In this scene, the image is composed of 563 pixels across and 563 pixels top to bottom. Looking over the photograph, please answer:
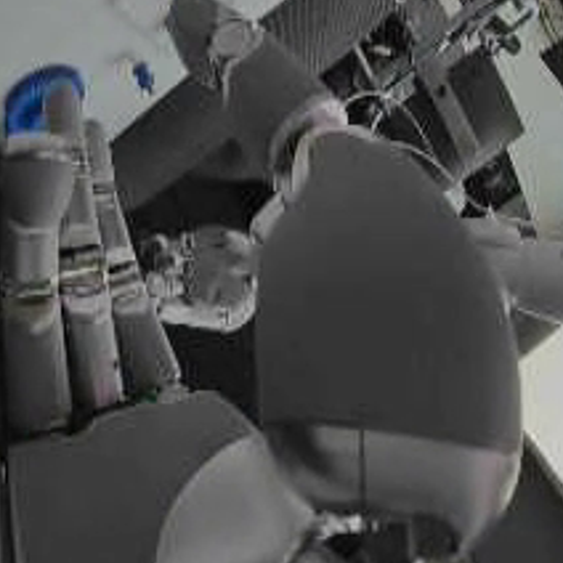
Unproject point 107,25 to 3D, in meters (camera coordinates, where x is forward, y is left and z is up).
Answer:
(0.183, 0.109, 0.132)

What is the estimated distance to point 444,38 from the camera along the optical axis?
1.076 metres

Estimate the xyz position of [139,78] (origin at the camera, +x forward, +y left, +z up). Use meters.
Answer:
(0.229, 0.102, 0.120)

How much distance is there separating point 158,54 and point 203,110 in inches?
8.32

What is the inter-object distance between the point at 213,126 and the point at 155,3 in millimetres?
371

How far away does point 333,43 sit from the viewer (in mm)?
540

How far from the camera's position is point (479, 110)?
1188 millimetres

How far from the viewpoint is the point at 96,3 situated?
161 mm

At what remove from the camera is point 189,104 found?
1.344 feet

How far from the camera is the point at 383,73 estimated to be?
115.2 cm

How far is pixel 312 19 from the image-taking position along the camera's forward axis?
403 mm

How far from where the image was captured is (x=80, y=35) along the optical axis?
0.175 metres

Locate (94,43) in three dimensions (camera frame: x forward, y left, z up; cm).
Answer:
(18.9, 12.1, 12.6)

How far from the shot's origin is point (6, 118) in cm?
17.5
